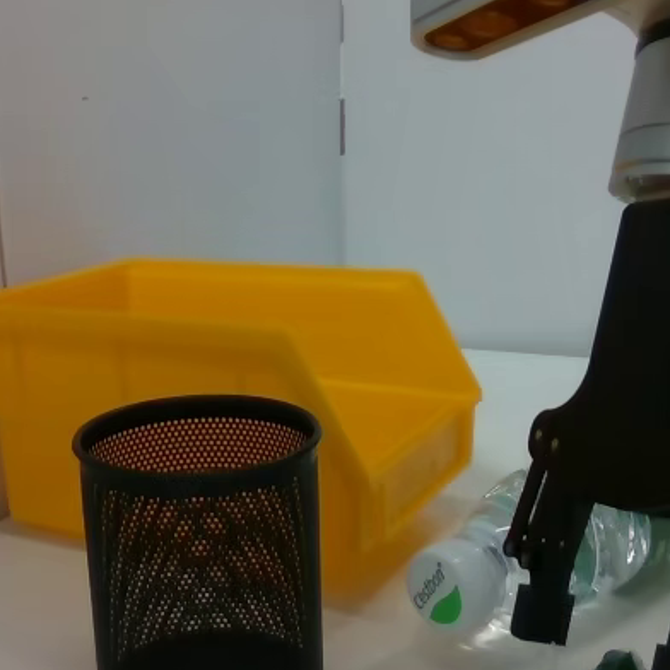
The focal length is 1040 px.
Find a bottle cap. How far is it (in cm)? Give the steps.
Location: (455, 581)
Edge pixels: (420, 553), (491, 618)
Size in the image = √((491 − 420)² + (618 − 553)²) = 96 px
True size ≈ 3.4 cm
Distance from the camera = focal length × true size ÷ size in the image = 1040 × 3.4 ÷ 96 = 36.8 cm
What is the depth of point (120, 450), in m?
0.373
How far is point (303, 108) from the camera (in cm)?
80.2
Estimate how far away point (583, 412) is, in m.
0.304
